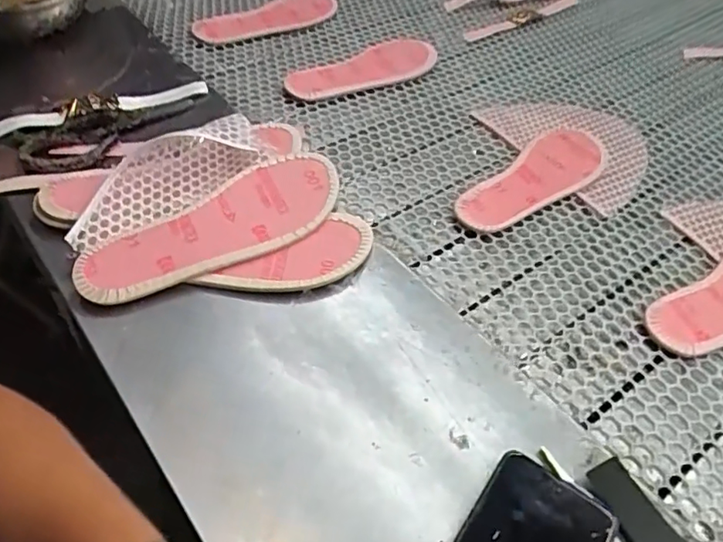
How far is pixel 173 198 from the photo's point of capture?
50.8cm

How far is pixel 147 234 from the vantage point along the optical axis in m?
0.463

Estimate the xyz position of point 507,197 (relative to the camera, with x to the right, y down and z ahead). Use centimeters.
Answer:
(15.0, -7.6, 58.2)

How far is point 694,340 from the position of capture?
0.490m

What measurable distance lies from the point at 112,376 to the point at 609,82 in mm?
714

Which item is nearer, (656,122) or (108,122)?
(108,122)

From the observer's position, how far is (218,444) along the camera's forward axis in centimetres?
38.3

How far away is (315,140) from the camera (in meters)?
0.647

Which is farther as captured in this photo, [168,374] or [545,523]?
[168,374]

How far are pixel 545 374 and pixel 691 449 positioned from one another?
0.116m

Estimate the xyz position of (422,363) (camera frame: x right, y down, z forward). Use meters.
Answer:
(0.047, 0.071, 0.434)

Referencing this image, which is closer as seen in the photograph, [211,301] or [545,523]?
[545,523]

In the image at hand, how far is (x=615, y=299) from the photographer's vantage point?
522 millimetres

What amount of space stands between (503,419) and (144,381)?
0.263 meters

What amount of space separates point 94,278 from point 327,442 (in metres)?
0.226

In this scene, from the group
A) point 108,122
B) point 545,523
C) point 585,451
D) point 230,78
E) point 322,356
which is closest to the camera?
point 545,523

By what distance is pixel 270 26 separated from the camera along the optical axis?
2.490 feet

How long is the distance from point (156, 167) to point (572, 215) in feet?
1.368

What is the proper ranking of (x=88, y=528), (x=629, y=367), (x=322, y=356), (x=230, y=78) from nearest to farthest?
(x=88, y=528) < (x=322, y=356) < (x=629, y=367) < (x=230, y=78)

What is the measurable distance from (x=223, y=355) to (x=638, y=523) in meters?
0.304

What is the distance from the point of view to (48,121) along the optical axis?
0.566 meters

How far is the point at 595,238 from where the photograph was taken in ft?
1.880

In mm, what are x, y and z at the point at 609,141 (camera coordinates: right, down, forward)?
(291, -153, 673)
